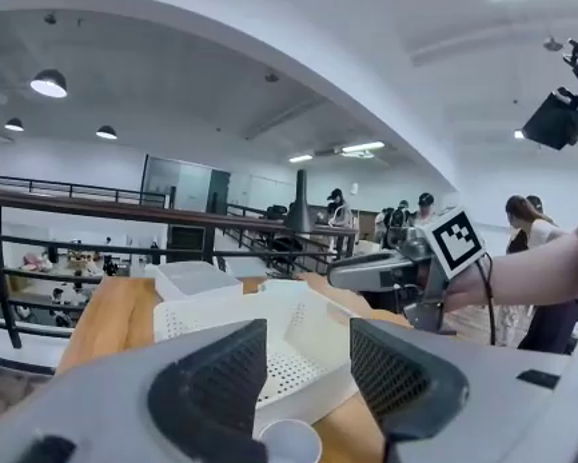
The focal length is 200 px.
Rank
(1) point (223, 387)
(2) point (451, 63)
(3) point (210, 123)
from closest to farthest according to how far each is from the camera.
(1) point (223, 387) → (2) point (451, 63) → (3) point (210, 123)

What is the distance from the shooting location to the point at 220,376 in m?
0.07

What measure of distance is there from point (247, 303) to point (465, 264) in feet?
1.31

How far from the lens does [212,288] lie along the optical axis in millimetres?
578

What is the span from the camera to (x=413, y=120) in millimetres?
2122

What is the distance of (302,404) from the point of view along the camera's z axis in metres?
0.21

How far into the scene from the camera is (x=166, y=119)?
14.840 ft

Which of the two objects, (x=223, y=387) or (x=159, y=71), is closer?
(x=223, y=387)

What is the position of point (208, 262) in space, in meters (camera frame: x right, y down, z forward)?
(-0.473, 0.182, 1.151)

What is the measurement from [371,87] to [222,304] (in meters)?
2.20

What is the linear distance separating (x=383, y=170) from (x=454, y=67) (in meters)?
3.36

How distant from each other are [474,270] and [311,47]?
177.1 cm

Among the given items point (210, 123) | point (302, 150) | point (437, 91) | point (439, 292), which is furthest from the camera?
point (302, 150)

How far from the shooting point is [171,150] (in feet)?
16.52

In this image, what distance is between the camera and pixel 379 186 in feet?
16.95

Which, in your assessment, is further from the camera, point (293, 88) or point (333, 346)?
point (293, 88)

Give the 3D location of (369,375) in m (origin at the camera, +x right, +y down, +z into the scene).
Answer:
(0.035, 0.067, 0.077)

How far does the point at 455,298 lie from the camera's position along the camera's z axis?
0.20 meters

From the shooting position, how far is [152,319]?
1.536 feet

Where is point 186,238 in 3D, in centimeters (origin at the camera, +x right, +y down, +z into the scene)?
(-286.8, 20.0, 534.7)

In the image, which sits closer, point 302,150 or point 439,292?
point 439,292

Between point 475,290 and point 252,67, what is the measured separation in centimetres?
400.0

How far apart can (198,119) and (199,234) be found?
3.23 m
